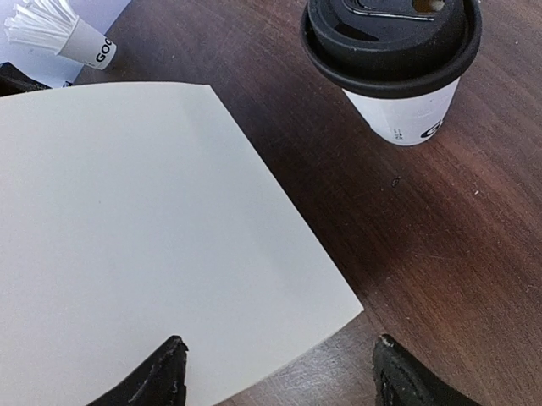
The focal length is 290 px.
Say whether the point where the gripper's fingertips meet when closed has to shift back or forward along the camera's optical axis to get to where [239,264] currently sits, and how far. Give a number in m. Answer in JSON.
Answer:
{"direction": "forward", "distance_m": 0.042}

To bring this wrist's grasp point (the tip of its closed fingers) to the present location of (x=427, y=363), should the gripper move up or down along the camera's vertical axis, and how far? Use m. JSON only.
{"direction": "down", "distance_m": 0.063}

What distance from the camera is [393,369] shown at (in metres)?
0.073

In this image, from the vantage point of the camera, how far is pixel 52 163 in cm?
12.0

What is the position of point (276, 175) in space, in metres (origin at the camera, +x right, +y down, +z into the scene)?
(0.001, -0.022, 0.247)

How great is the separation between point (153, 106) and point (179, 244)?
110mm

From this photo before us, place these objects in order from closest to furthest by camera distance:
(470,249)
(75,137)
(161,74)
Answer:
(75,137), (470,249), (161,74)

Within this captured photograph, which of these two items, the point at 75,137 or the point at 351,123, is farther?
the point at 351,123

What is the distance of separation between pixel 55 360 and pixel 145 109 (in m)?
0.159

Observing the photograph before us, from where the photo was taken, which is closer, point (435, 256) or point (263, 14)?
point (435, 256)

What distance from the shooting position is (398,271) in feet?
0.620

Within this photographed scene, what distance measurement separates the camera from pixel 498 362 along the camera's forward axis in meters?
0.140

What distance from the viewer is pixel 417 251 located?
0.185 m

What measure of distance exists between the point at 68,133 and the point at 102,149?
28mm

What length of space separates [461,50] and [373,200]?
133 millimetres

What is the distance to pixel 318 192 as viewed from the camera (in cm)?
22.7

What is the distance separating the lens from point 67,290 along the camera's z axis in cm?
9.0

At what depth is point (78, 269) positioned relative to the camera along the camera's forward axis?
3.81 inches

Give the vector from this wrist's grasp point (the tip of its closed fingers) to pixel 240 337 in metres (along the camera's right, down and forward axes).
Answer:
(-0.016, 0.003, 0.019)

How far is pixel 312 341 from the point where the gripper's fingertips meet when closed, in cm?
4.0

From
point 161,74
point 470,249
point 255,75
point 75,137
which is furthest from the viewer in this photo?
point 161,74

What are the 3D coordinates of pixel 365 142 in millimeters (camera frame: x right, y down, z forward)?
(71, -46, 215)

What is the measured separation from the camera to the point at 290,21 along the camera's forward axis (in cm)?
26.9

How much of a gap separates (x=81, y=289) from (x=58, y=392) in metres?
0.042

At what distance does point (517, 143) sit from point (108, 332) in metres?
0.269

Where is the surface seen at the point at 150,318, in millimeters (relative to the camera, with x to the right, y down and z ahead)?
(-49, 46, 99)

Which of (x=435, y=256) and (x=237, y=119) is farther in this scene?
(x=237, y=119)
